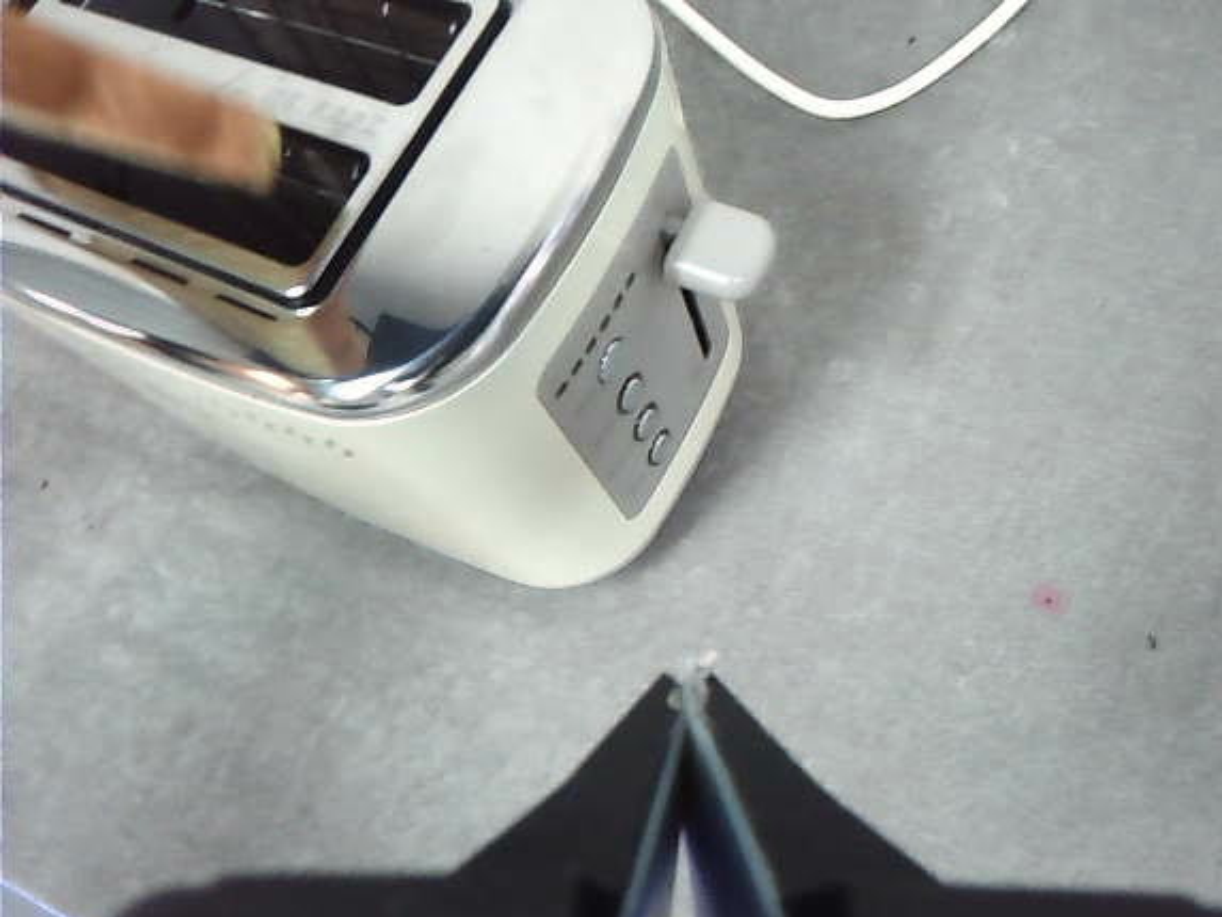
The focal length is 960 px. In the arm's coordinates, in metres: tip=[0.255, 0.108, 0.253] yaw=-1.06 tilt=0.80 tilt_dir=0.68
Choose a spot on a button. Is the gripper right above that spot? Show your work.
Button: at (719, 252)
Spot straight below the gripper: (812, 863)
Error right in the picture: about -0.013 m
Error up in the picture: about 0.157 m
Picture right, in the arm's axes = (cos(yaw), sin(yaw)) = (cos(-1.06), sin(-1.06)) = (0.489, -0.872)
Picture up, in the arm's axes = (-sin(yaw), cos(yaw)) = (0.872, 0.489)
Move = error right * picture right + error up * picture up = -0.013 * (0.489, -0.872) + 0.157 * (0.872, 0.489) = (0.131, 0.088) m
Goal = tip + move = (0.255, 0.108) + (0.131, 0.088) = (0.386, 0.196) m
Length of the move = sqrt(0.131^2 + 0.088^2) = 0.158 m
Lined up (within 0.02 m)? 0.158 >= 0.02, so no
